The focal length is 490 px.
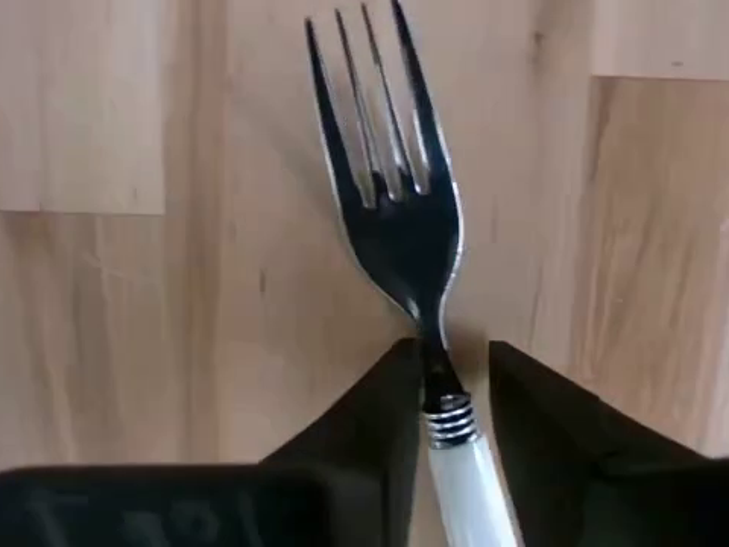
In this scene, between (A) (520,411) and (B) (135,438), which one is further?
(B) (135,438)

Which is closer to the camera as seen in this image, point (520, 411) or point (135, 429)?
point (520, 411)

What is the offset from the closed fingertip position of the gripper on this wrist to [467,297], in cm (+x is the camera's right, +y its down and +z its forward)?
(-0.1, -1.4, -1.0)

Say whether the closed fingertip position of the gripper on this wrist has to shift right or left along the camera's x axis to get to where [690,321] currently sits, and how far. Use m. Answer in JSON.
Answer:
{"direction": "right", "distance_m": 0.046}

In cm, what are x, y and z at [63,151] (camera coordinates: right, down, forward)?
(-5.6, -2.3, 9.7)

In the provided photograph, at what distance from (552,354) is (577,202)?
0.03m

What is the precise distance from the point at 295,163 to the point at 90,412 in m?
0.07

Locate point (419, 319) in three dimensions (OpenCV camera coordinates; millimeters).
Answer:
(11, 9, 92)

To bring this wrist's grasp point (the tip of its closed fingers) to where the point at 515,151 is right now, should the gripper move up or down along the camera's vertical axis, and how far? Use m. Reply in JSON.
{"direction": "up", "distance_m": 0.042}

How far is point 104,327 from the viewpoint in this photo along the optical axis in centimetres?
10.2

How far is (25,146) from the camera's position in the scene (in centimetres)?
9.7

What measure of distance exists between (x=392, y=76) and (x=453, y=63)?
0.01 m

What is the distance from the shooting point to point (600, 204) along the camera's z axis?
93 millimetres

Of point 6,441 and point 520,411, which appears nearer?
point 520,411

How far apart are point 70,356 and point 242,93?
2.44 inches

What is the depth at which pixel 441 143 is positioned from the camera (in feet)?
0.29

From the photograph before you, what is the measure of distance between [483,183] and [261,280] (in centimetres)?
4.7

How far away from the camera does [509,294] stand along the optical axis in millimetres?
97

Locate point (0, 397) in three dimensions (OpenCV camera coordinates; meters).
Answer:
(-0.072, 0.025, 0.106)

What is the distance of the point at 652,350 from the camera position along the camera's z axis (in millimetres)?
97

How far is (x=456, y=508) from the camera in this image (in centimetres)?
9.6

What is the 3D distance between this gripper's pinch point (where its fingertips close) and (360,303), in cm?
2.8

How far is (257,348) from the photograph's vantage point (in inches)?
3.98

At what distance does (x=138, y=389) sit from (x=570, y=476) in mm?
83

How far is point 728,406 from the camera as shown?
0.322 feet
